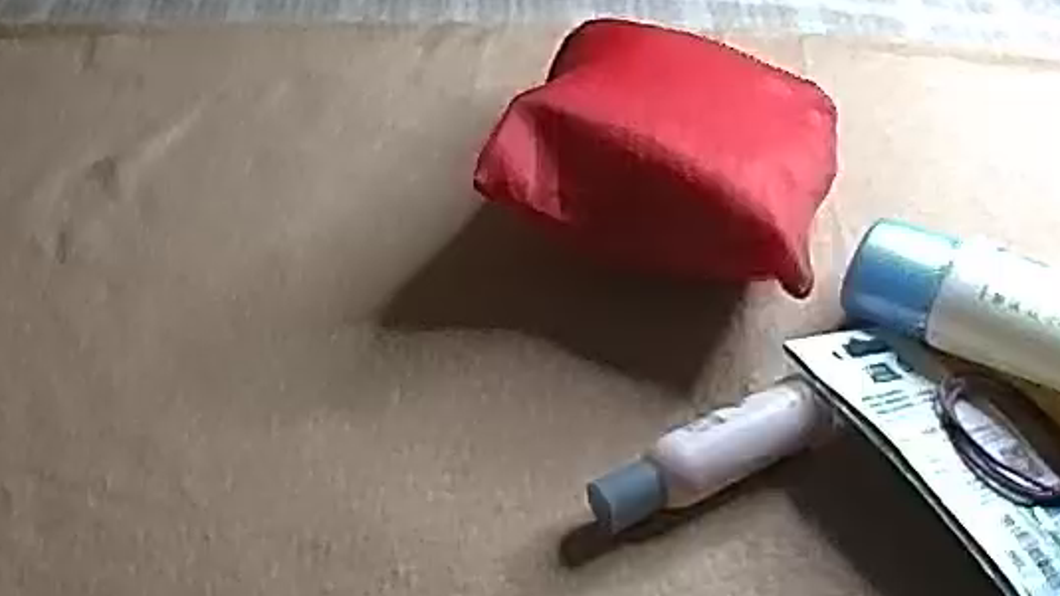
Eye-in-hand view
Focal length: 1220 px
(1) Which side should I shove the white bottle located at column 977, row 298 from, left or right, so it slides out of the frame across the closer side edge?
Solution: left
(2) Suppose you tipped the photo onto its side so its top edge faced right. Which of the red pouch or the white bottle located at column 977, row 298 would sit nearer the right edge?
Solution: the red pouch
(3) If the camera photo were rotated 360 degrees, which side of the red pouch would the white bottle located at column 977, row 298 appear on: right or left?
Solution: right
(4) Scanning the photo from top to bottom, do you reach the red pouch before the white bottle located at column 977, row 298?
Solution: yes
